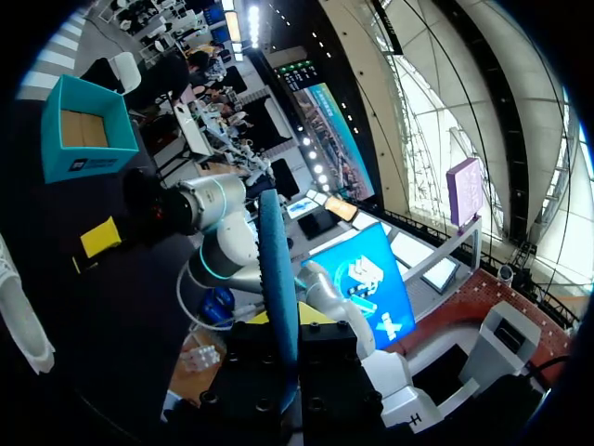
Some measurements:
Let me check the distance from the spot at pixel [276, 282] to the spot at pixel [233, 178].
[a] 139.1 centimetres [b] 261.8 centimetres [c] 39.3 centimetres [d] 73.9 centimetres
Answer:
[c]
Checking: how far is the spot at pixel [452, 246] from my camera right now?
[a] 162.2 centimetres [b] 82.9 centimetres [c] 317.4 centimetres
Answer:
[a]
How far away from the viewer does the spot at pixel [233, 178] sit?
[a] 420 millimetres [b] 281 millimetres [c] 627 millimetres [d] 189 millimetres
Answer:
[a]
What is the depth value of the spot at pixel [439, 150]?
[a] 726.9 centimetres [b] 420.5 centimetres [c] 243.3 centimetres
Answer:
[b]
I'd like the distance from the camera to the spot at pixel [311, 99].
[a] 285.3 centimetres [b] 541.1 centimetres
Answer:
[b]
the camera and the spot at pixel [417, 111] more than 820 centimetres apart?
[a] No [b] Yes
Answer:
[a]
